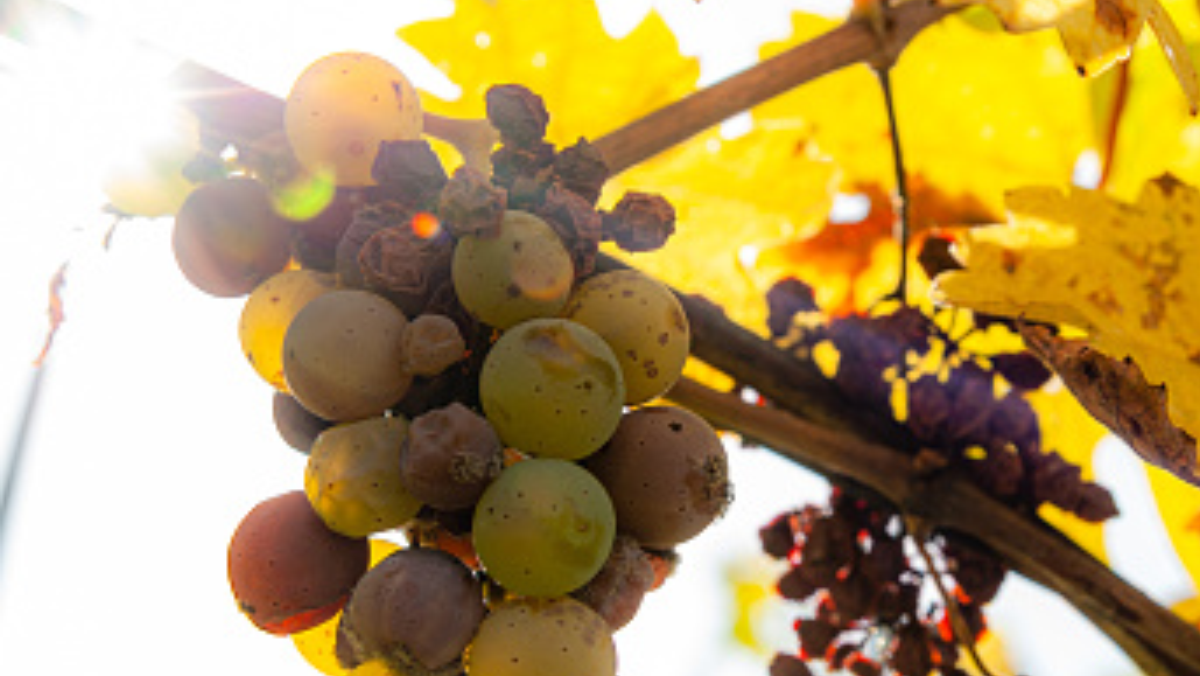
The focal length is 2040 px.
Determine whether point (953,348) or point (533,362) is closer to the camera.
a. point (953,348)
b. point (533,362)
b
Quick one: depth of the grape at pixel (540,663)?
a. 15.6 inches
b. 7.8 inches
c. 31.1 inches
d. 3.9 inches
b
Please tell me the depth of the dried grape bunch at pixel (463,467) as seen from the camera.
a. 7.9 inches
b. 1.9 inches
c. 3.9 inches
a
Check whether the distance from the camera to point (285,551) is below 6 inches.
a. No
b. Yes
a
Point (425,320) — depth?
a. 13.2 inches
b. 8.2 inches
b
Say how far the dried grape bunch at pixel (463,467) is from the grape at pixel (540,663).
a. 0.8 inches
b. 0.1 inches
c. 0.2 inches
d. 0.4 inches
a
